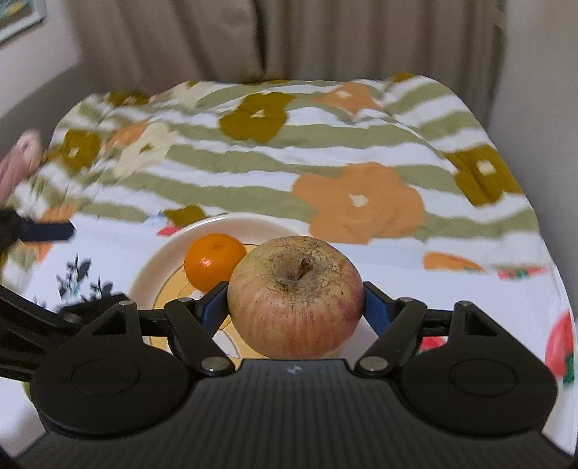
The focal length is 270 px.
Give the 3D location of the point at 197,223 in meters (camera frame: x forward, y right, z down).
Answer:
(0.264, -0.097, 0.000)

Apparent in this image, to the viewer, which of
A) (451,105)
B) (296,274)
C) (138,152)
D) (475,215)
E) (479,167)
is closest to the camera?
(296,274)

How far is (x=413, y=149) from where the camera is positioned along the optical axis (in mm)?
602

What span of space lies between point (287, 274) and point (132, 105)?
1447mm

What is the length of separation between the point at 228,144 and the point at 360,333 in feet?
2.290

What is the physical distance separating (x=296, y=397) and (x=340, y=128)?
27.64 inches

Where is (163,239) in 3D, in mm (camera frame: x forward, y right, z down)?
(308, -162, 20)

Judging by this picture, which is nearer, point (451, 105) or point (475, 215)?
point (475, 215)

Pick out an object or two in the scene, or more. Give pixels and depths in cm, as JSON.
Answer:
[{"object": "yellow-red apple", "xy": [295, 296], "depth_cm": 10.7}, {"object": "mandarin", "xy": [214, 261], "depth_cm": 21.8}, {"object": "plate", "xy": [155, 260], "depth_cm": 24.4}]

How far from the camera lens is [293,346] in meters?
0.103

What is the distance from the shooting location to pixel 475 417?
0.032 metres

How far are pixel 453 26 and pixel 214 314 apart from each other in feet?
4.197

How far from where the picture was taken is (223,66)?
101.1 cm

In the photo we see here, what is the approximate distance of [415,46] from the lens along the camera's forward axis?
0.870 m

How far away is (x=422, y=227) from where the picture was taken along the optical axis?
494mm

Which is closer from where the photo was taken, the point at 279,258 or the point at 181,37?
the point at 279,258

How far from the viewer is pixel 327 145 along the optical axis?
663 mm

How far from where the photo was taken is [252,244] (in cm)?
27.1
